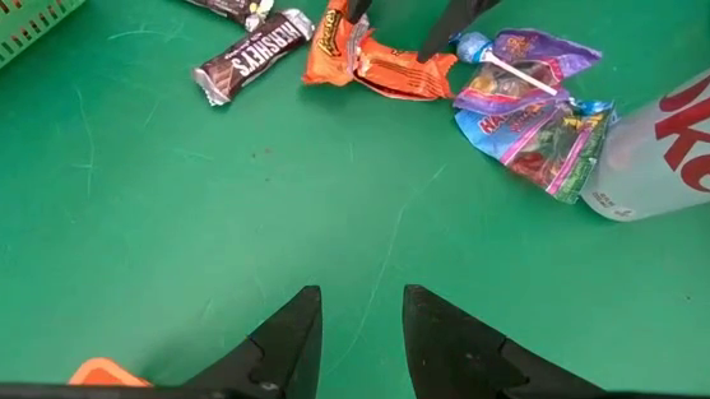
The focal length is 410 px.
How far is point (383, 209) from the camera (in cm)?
26.9
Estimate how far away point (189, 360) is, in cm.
23.9
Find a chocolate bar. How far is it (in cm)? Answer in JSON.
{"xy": [231, 70], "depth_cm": 26.5}
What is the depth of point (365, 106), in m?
0.282
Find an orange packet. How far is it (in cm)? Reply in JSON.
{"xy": [403, 78], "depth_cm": 27.4}
